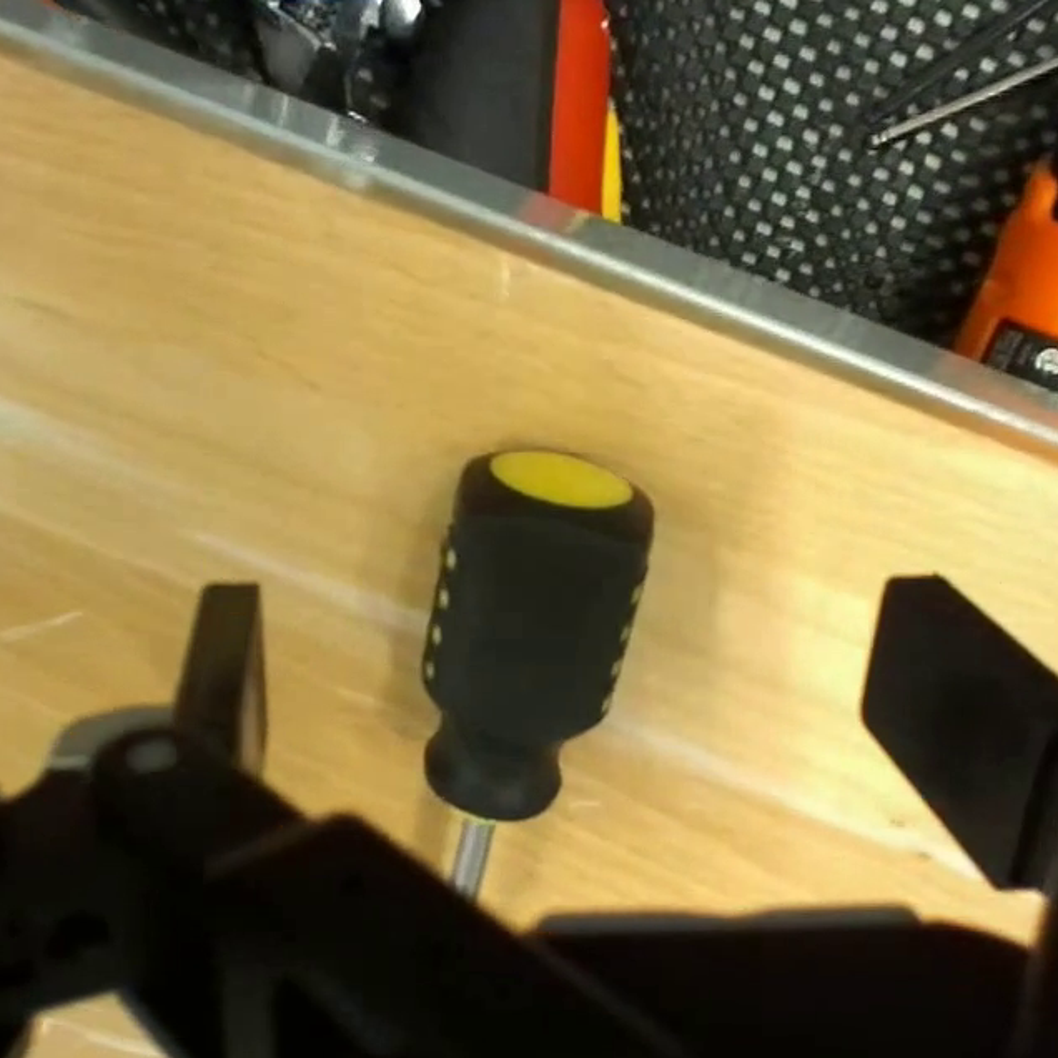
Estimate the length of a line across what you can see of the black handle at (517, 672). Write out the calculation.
Physical size ~ 3.2 cm
Opposite edges: (423, 654), (612, 692)
Size in the image = sqrt((612 - 423)**2 + (692 - 654)**2) = 193 px
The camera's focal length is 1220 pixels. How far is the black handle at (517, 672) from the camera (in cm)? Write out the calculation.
Depth = focal length * physical size / size in the image = 1220 * 3.2 / 193 = 20.2 cm
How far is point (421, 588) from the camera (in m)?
0.23
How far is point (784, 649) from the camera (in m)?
0.22
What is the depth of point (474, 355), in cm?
20.7
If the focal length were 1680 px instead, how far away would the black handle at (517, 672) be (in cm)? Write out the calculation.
Depth = focal length * physical size / size in the image = 1680 * 3.2 / 193 = 27.9 cm
